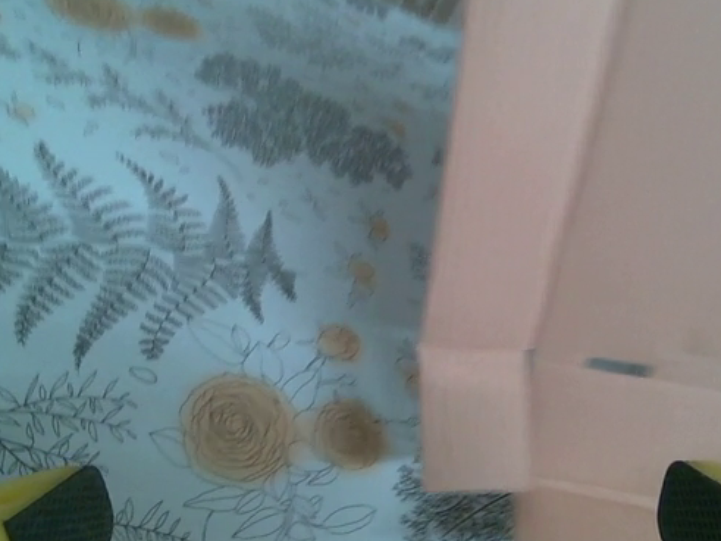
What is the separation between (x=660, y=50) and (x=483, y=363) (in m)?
0.095

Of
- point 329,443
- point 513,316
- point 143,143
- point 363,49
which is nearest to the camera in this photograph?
point 513,316

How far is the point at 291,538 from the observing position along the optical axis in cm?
17.9

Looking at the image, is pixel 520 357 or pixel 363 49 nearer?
pixel 520 357

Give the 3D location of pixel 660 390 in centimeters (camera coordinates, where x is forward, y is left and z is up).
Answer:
(16.8, -9.0, -3.6)

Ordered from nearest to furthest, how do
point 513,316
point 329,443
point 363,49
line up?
point 513,316, point 329,443, point 363,49

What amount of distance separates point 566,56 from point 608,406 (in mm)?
102

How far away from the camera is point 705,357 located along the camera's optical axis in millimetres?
163

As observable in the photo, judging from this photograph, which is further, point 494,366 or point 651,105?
point 494,366

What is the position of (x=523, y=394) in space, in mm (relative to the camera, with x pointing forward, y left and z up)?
(171, -49, -38)

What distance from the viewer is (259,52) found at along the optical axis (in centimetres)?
34.6

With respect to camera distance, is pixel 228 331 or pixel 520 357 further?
pixel 228 331

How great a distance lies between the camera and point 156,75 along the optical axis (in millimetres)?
291

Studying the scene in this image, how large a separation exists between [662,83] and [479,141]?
48 mm

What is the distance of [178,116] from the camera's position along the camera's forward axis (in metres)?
0.279

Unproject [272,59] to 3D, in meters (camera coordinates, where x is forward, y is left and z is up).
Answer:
(0.347, 0.053, 0.127)

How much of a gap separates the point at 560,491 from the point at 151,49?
28.2cm

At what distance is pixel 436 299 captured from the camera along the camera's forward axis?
165 millimetres

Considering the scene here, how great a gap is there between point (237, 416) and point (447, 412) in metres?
0.074

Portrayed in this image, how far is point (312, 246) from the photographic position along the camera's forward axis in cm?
26.5

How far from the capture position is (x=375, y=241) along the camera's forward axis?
28.6cm

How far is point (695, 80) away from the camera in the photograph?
140 millimetres

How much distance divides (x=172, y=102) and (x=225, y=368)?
147mm
